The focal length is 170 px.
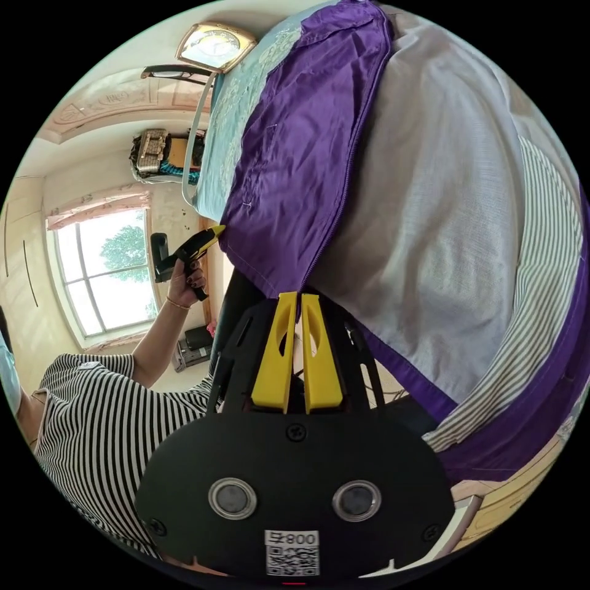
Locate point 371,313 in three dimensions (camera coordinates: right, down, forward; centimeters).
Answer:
(7.4, 1.3, 16.4)

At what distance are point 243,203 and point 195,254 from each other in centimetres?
13.7

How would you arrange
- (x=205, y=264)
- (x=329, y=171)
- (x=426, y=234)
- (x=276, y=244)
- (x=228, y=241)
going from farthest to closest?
(x=205, y=264) → (x=228, y=241) → (x=276, y=244) → (x=329, y=171) → (x=426, y=234)

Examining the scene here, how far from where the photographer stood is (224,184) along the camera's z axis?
42.6 cm

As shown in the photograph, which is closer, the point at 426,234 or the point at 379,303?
the point at 426,234

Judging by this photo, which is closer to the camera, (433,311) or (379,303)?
(433,311)

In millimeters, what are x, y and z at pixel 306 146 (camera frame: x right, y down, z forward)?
(12, -205, 178)

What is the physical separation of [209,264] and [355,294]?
3.11m

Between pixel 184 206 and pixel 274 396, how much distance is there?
9.910 feet

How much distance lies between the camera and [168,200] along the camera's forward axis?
186.7 cm

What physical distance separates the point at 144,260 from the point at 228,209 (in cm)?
306.3

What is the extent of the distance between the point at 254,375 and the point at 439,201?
17.1cm

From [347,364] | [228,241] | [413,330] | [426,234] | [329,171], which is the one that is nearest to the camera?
[347,364]

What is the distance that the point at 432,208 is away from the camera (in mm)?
100

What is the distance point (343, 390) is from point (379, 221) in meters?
0.14

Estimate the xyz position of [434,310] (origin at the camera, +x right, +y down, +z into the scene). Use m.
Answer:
(0.114, 0.009, 0.116)

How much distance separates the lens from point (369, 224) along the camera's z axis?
0.14 m

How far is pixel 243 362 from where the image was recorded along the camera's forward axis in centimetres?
7.2

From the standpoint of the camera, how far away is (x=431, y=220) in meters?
0.10

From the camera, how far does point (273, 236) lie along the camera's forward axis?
24.5 centimetres

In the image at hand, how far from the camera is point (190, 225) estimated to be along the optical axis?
2.31 meters

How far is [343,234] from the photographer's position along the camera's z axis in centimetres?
16.8

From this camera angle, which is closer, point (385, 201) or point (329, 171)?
point (385, 201)
